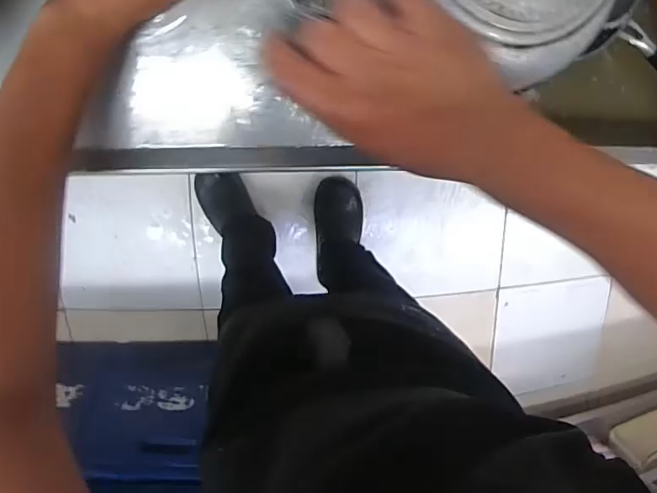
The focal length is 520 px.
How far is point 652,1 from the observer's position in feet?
1.793

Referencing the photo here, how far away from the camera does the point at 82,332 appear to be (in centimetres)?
132.9

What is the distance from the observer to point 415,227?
135.6cm

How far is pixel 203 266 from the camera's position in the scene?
1.314 m

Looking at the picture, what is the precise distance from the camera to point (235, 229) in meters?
1.154

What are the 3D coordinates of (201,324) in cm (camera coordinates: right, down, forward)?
(-35.6, 21.5, 139.1)

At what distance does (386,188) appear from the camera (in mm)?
1322

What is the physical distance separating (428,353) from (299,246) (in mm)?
718

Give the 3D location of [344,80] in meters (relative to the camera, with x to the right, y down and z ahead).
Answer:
(0.006, -0.086, 0.264)

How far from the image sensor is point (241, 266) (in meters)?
1.083

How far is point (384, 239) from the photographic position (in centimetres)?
134.4

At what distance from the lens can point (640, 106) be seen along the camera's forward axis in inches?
23.72

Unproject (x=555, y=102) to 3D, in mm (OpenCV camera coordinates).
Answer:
(301, -193, 627)
